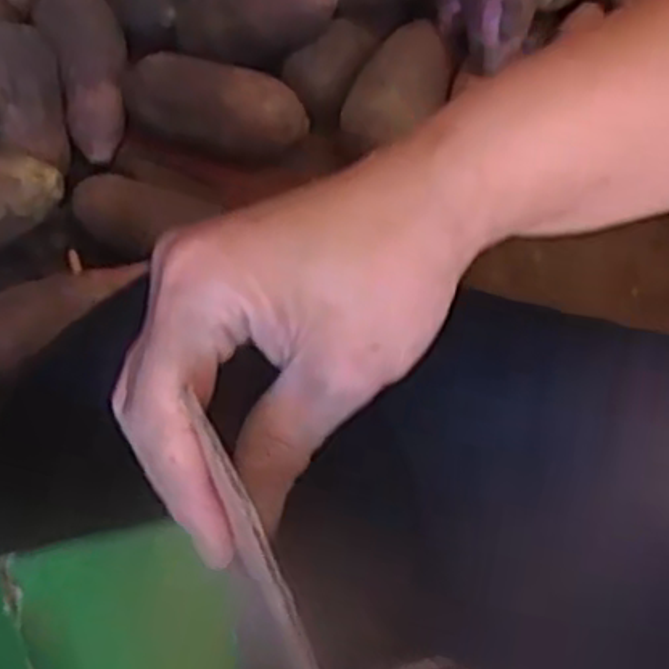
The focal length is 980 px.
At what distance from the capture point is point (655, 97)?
277 mm

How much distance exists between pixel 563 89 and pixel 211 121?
59.6cm

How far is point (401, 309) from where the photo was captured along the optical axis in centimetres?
26.2

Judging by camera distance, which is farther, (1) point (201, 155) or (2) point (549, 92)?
(1) point (201, 155)

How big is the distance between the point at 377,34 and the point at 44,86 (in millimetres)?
280

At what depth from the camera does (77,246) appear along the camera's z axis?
2.675 ft

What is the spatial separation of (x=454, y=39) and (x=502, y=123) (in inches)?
23.87

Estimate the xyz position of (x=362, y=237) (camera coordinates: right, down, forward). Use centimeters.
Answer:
(0.8, -2.5, 26.0)

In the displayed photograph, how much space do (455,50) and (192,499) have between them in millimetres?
676

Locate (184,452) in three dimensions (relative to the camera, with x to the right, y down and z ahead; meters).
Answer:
(-0.037, 0.030, 0.249)

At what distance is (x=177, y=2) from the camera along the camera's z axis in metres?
0.895

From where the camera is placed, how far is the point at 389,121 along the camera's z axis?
2.598 feet

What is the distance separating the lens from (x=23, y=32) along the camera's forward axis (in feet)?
2.714

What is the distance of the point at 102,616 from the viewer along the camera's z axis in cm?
29.6

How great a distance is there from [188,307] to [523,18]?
0.627 metres

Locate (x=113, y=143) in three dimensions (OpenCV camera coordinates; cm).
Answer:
(-18.4, -15.9, 85.6)

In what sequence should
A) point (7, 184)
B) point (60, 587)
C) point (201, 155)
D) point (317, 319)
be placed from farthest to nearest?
point (201, 155), point (7, 184), point (60, 587), point (317, 319)

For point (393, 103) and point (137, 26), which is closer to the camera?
point (393, 103)

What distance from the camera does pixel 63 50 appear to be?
33.26 inches

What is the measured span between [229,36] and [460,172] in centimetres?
61.6

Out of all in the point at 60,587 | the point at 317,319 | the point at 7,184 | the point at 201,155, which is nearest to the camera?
the point at 317,319

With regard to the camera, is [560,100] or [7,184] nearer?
[560,100]

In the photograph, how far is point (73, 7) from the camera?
0.848m
